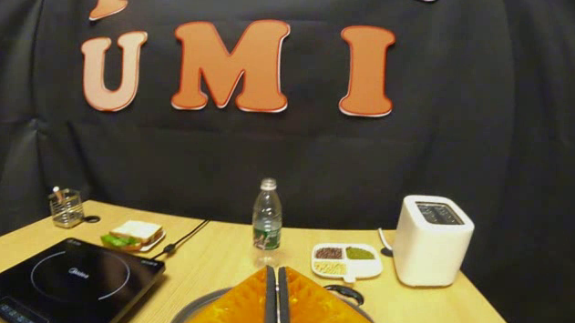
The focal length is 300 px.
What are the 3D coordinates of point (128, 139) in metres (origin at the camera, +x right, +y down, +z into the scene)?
(-0.516, -0.074, 0.851)

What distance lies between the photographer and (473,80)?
78.3 centimetres

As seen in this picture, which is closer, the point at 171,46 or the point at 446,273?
the point at 446,273

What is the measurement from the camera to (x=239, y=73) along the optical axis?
0.809 meters

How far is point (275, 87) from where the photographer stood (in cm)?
81.7

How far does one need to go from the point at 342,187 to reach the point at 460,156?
1.340 feet

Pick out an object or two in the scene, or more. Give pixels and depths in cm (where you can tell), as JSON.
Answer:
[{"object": "glass jar", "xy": [66, 207]}, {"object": "white toaster", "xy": [433, 240], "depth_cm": 45.8}, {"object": "pot", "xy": [191, 309]}, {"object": "snack tray", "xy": [346, 260], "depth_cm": 59.3}, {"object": "sandwich", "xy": [135, 232], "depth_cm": 59.6}, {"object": "black cord", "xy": [174, 246]}]

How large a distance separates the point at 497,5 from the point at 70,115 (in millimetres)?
1656

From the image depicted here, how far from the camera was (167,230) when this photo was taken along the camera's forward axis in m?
0.709

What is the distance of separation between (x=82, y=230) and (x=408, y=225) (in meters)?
0.781

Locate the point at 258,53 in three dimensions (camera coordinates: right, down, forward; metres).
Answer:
(-0.083, -0.358, 0.796)

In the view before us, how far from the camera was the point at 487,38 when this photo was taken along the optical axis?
75.4 centimetres

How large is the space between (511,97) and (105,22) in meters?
1.470

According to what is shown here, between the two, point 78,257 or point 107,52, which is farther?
point 107,52

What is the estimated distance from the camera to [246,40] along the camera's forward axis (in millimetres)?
789

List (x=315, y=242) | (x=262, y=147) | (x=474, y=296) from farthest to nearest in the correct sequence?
(x=262, y=147), (x=315, y=242), (x=474, y=296)

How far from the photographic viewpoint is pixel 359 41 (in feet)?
2.559

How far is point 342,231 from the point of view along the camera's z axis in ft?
2.497
